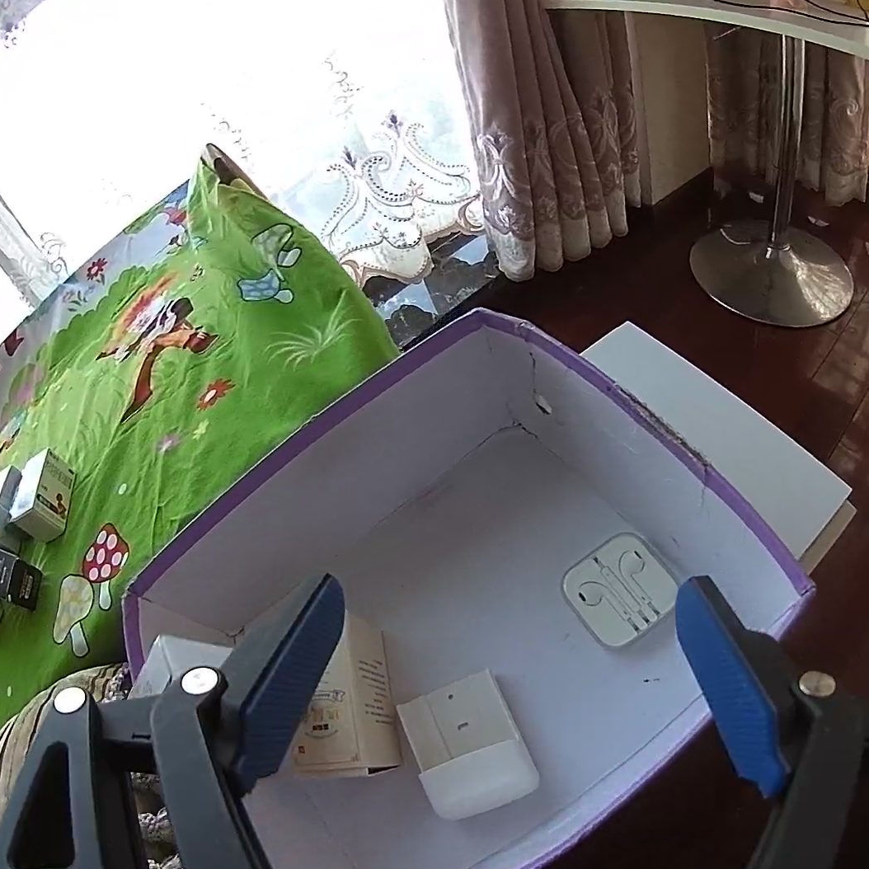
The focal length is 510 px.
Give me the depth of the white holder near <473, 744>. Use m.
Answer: Its depth is about 0.253 m.
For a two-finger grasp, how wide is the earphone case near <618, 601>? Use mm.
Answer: Looks like 60 mm.
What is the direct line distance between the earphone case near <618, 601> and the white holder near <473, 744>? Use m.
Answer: They're about 0.120 m apart.
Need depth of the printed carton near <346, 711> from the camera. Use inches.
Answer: Its depth is about 9.4 in.
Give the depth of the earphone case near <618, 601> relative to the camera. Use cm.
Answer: Roughly 28.5 cm from the viewpoint.
